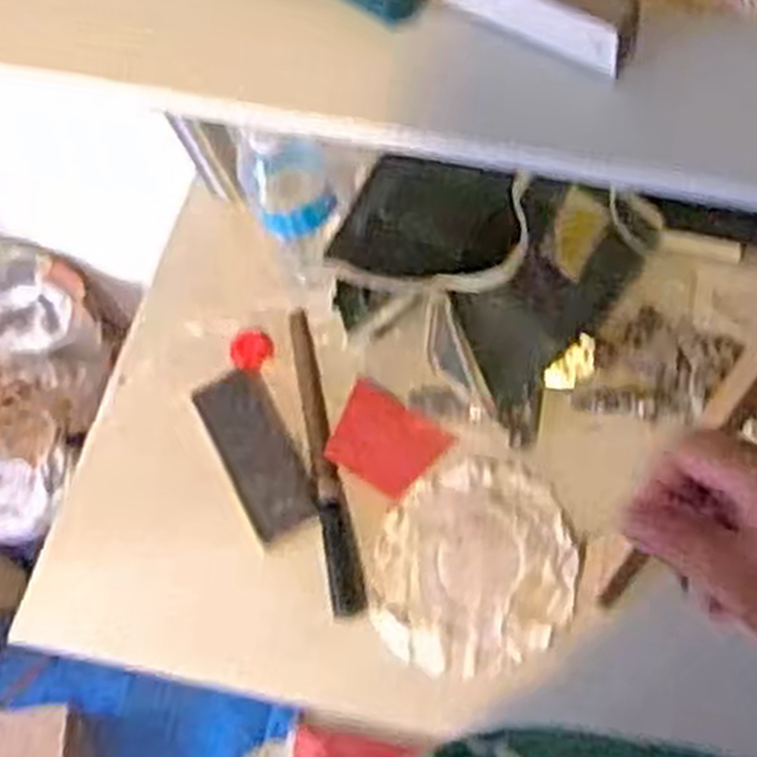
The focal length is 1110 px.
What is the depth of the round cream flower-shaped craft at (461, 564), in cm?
102.0
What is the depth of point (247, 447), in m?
1.056
